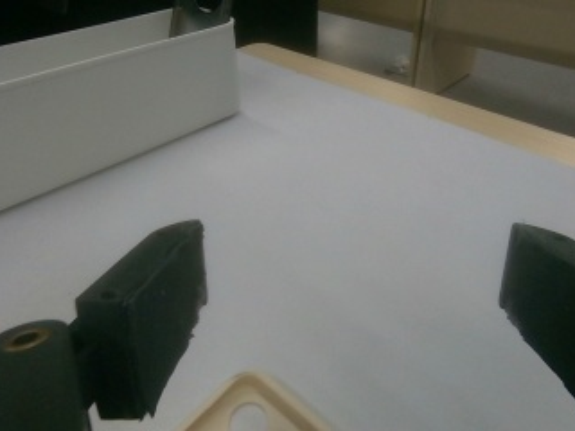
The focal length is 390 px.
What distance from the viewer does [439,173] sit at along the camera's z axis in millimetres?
327

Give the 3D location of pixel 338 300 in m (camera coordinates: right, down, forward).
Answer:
(0.032, 0.052, 0.238)

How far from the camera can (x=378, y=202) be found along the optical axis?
0.304 m

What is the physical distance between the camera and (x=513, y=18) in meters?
1.395

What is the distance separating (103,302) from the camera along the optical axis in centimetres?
6.4

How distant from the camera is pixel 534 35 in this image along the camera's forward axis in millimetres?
1372

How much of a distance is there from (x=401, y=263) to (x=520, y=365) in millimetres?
89

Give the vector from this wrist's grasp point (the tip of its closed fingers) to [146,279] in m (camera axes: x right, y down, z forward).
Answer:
(-0.042, 0.005, -0.041)

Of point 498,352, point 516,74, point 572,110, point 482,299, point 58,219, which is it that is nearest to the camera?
point 498,352

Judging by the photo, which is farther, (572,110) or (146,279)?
(572,110)

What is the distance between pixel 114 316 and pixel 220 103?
14.24 inches

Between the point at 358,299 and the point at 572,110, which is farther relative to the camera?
the point at 572,110

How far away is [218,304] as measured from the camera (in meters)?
0.243

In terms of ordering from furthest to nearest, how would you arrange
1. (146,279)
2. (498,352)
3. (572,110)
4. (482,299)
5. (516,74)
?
1. (516,74)
2. (572,110)
3. (482,299)
4. (498,352)
5. (146,279)

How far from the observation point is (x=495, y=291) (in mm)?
231

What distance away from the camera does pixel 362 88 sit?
0.517m

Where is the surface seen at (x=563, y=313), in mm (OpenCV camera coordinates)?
(55, 20, 73)

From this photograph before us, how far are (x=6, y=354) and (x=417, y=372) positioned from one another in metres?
0.187

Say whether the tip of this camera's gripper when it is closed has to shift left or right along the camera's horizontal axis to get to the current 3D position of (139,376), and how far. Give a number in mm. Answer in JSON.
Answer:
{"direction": "left", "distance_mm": 43}

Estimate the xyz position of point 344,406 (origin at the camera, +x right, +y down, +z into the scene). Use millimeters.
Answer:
(28, 94, 190)

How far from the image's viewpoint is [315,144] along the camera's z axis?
1.229ft

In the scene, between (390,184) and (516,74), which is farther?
(516,74)

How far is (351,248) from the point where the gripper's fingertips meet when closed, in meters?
0.161

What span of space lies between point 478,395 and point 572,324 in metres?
0.140

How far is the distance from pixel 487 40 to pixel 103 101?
1635 millimetres

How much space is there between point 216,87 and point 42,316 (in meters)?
0.248

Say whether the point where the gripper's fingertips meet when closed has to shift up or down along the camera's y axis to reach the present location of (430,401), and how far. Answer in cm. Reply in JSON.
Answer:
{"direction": "down", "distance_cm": 8.5}
